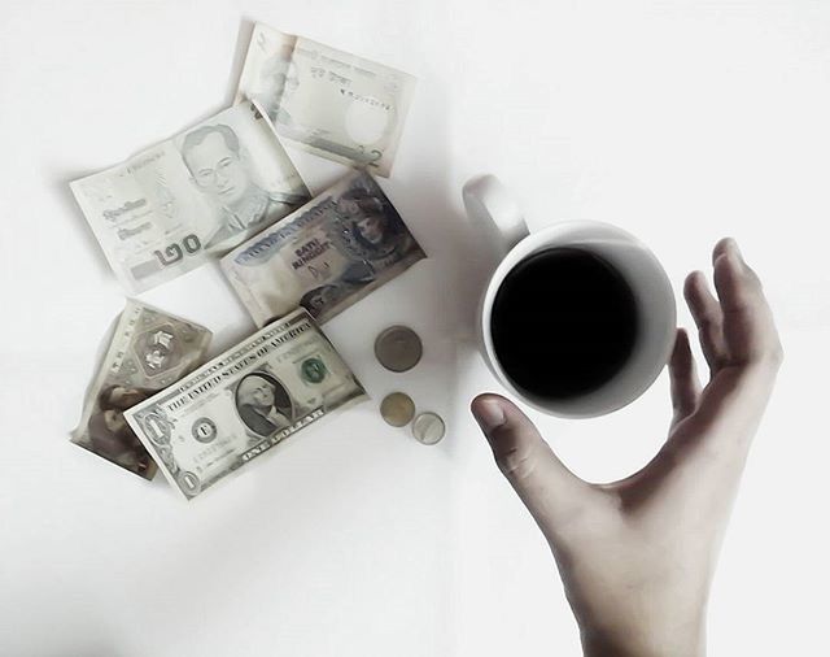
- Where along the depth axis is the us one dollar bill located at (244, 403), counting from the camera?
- I'd say 0.790 m.
